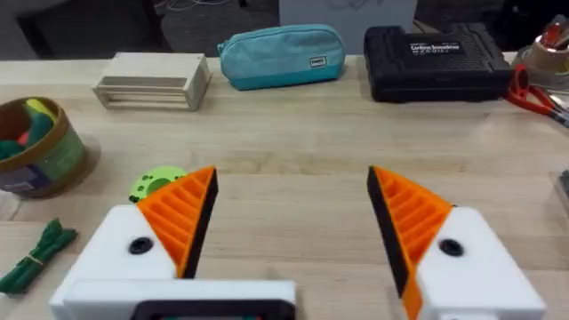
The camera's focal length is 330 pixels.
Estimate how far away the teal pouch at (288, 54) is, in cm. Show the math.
Physical size ≈ 23.2 cm
Opposite edges: (220, 63), (343, 48)
Apparent size = √((343 - 220)² + (63 - 48)²) = 124 px
Distance = focal length · physical size / apparent size = 330 · 23.2 / 124 = 61.7 cm
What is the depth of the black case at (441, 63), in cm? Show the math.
Physical size ≈ 22.6 cm
Opposite edges: (368, 66), (504, 61)
Apparent size = √((504 - 368)² + (66 - 61)²) = 136 px
Distance = focal length · physical size / apparent size = 330 · 22.6 / 136 = 54.8 cm
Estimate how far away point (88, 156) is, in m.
0.552
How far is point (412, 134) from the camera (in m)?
0.536
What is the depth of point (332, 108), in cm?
58.8
